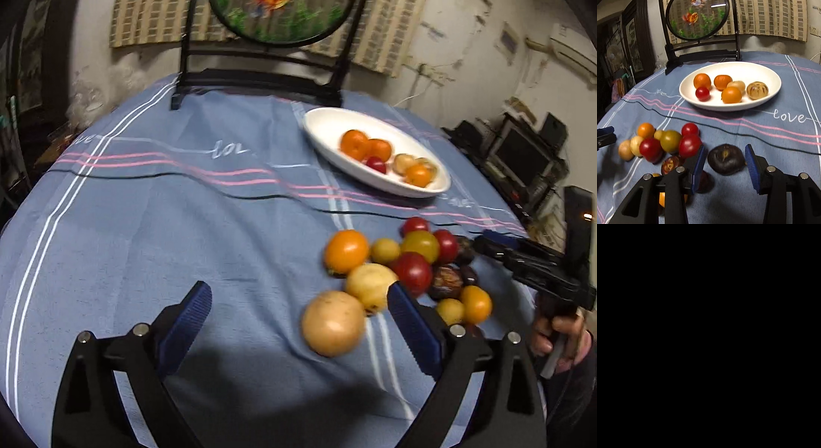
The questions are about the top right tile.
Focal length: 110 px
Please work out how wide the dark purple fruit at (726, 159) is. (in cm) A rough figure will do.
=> 4
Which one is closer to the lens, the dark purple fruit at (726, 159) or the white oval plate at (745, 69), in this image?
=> dark purple fruit
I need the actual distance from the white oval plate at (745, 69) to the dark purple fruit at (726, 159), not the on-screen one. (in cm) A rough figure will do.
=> 30
